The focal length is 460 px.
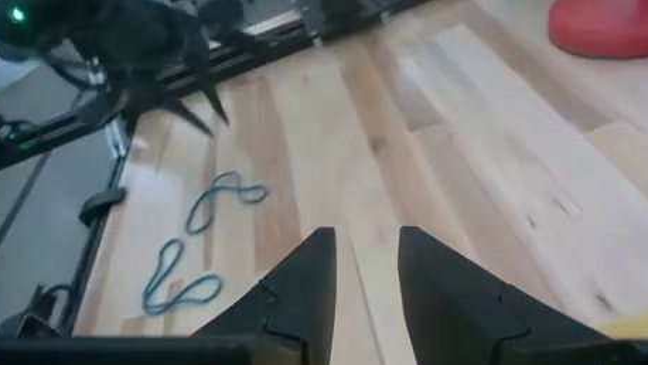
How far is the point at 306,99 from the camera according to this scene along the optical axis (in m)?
0.593

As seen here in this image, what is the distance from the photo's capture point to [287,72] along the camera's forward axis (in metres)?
0.664

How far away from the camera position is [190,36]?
40.8 cm

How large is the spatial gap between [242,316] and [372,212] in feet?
1.166

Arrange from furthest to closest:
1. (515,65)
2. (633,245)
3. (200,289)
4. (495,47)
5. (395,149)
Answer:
(495,47) → (515,65) → (395,149) → (200,289) → (633,245)

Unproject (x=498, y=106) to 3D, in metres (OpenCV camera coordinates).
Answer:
(0.176, -0.076, 0.460)

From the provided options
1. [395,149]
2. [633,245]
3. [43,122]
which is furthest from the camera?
[43,122]

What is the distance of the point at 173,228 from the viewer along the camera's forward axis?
0.493 meters

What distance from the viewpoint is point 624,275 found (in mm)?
303

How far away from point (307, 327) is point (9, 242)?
2.556 m

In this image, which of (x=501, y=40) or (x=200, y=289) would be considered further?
(x=501, y=40)

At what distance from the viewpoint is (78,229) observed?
577 millimetres

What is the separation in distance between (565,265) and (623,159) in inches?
4.51

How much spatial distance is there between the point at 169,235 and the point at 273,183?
0.404ft

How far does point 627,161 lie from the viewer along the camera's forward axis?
1.195ft

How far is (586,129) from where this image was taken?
0.402 meters

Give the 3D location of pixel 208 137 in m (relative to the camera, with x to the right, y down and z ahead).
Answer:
(-0.152, -0.059, 0.603)

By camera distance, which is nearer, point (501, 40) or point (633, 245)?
point (633, 245)

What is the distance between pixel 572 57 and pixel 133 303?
1.657 feet

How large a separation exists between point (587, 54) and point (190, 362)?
534mm

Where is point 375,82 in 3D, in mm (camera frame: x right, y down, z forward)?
(64, -124, 567)

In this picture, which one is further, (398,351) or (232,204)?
(232,204)

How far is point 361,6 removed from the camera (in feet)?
2.217
